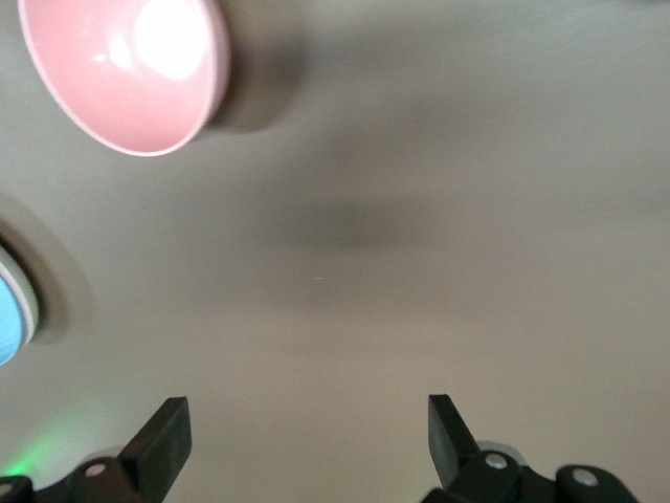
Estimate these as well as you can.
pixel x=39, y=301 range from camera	49.8cm.
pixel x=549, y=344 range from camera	32.8cm.
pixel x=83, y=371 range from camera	55.1cm.
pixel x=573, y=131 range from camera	25.2cm.
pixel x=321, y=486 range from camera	52.2cm.
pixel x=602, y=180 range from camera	26.1cm.
